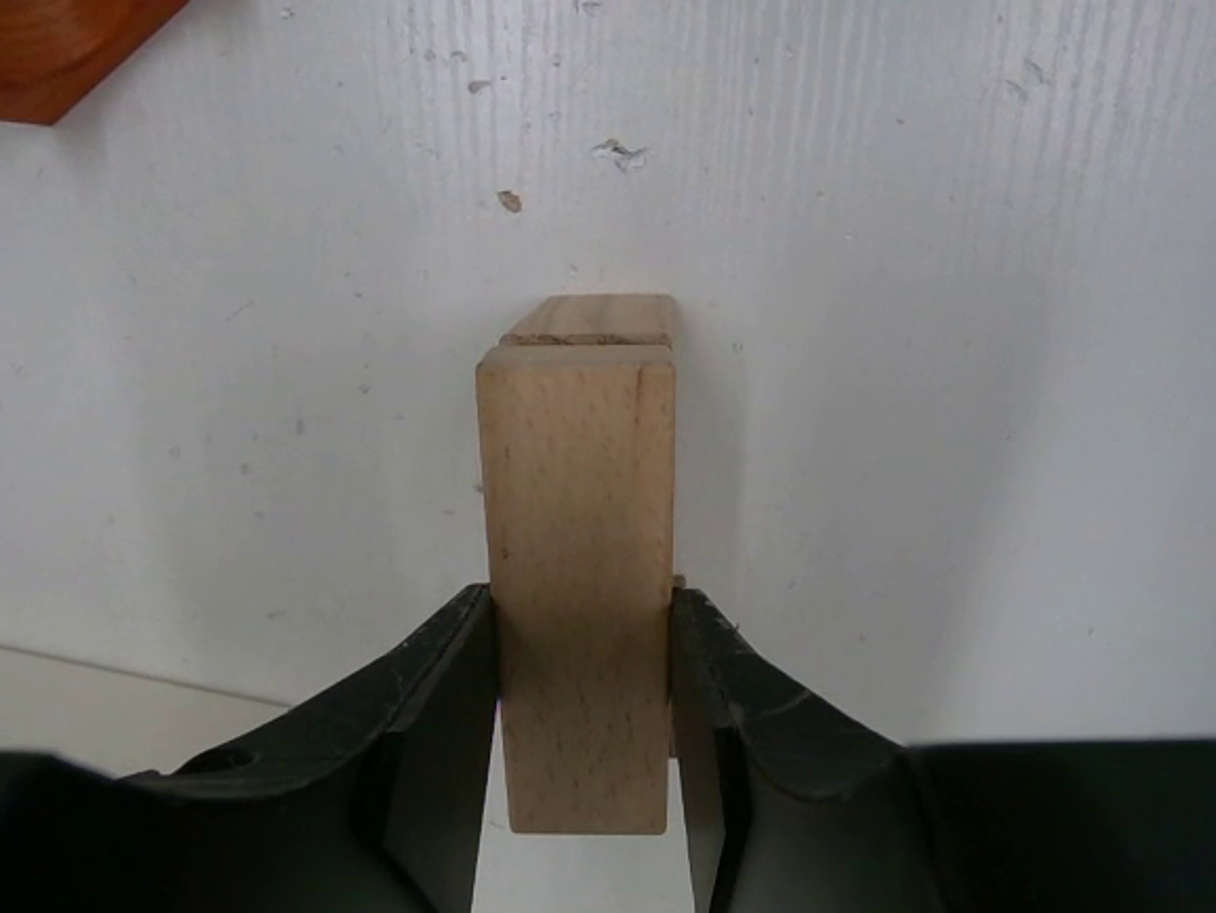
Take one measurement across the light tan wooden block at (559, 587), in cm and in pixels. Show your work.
Real size ≈ 2.9 cm
Endpoints: (493, 587), (670, 587)
Apparent size = 670 - 493 = 177 px
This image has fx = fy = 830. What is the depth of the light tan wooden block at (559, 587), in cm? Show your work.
Depth = focal length × real size / apparent size = 830 × 2.9 / 177 = 13.6 cm
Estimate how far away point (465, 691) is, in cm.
11.6
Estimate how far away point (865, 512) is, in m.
0.209
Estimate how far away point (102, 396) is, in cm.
21.2
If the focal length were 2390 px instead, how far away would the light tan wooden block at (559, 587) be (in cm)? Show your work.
Depth = focal length × real size / apparent size = 2390 × 2.9 / 177 = 39.2 cm
